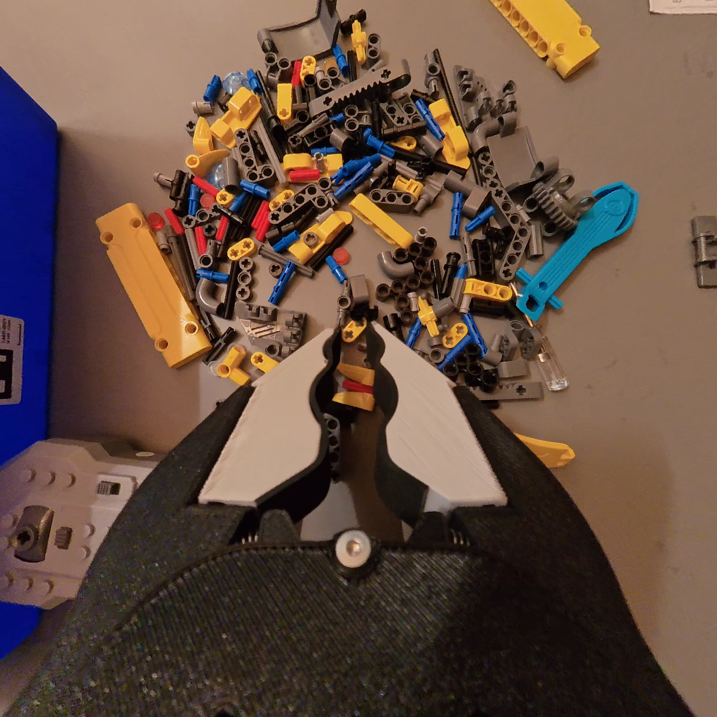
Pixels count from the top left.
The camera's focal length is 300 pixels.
Q: What distance is the spot at (x=256, y=241) from the camera at?
A: 16.4 centimetres
Q: From the camera's point of view, which is nearer: the spot at (x=43, y=480) or the spot at (x=378, y=170)?
A: the spot at (x=43, y=480)
Q: Compare the spot at (x=0, y=165) with the spot at (x=46, y=191): which one is closer to the camera?
A: the spot at (x=0, y=165)
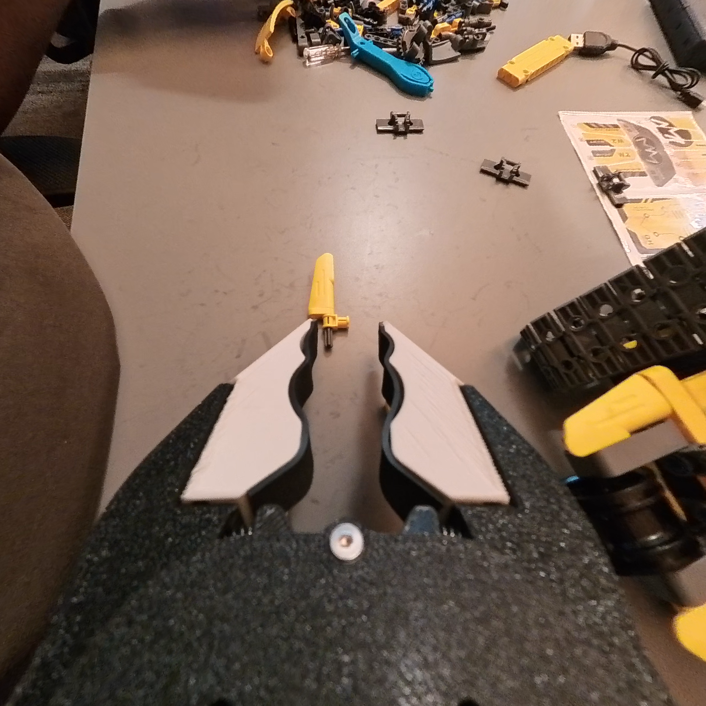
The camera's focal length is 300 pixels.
Q: What distance is the spot at (x=253, y=407) from the camera at?
A: 8.5 centimetres
Q: From the camera's point of view, which is nearer: the spot at (x=166, y=459) or the spot at (x=684, y=651)?
A: the spot at (x=166, y=459)
Q: Compare the spot at (x=17, y=421) with the spot at (x=607, y=416): which one is closer to the camera?
A: the spot at (x=607, y=416)
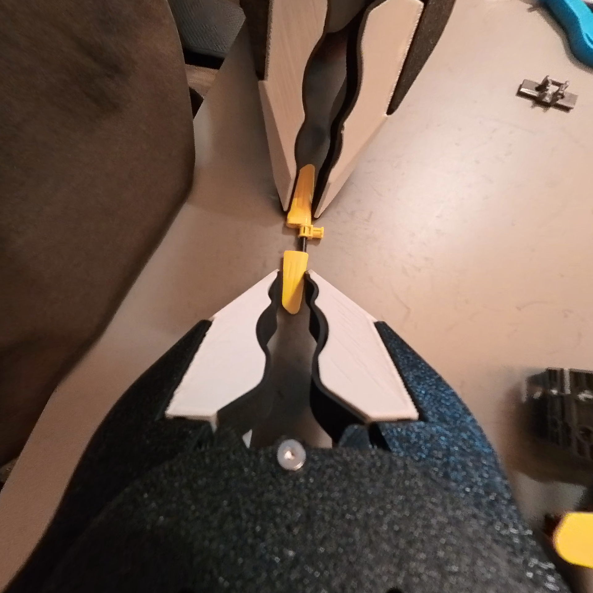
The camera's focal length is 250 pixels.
Q: What distance is the spot at (x=18, y=4) from the camera at?
A: 9.6 centimetres
Q: From the camera's point of view, which is nearer: the spot at (x=4, y=90) or the spot at (x=554, y=513)?
A: the spot at (x=4, y=90)
Q: Compare the spot at (x=149, y=241) with the spot at (x=1, y=112): which one is closer to the camera?
A: the spot at (x=1, y=112)
